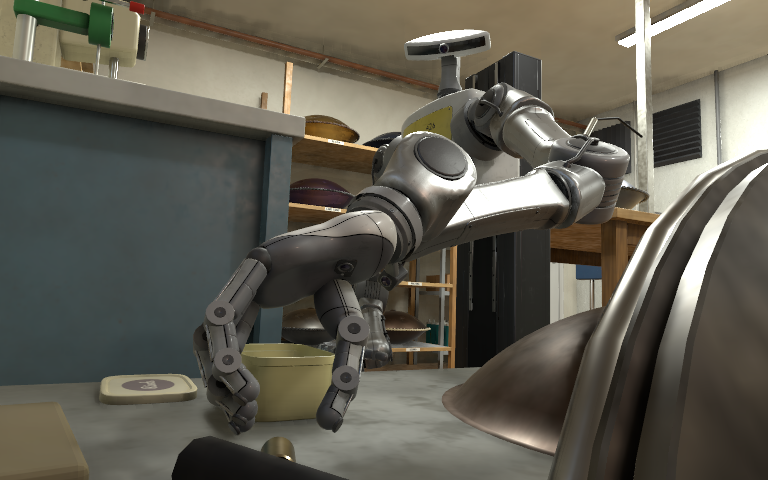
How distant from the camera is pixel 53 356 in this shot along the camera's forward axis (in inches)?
31.10

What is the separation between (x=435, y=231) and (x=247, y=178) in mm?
582

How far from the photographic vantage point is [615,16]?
3.438 metres

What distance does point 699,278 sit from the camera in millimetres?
128

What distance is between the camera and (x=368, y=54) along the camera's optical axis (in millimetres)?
4102

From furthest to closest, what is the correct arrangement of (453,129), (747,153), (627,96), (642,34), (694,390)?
(627,96), (642,34), (453,129), (747,153), (694,390)

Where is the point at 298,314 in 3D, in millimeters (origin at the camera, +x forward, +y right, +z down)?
(3388, -561, 489)

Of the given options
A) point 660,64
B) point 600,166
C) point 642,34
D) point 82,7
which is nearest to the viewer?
point 600,166

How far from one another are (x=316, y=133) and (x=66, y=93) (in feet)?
8.972

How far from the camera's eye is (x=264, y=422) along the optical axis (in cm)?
45.7

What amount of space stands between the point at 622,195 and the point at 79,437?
2055 mm

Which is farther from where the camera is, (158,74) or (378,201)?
(158,74)

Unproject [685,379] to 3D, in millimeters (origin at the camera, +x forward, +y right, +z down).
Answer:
(105, 61, 28)

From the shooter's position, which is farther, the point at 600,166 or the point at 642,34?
the point at 642,34

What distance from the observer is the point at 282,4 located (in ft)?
11.280

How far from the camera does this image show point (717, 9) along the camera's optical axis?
10.877 ft

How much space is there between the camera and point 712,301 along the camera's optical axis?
0.122 metres

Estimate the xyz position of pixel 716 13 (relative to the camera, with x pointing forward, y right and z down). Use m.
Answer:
(3.360, 2.165, -1.475)

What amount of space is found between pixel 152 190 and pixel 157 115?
0.411 feet

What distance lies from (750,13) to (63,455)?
4.294 m

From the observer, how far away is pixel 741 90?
4.010 metres

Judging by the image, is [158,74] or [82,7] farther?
[158,74]

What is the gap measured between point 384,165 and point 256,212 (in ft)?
1.716
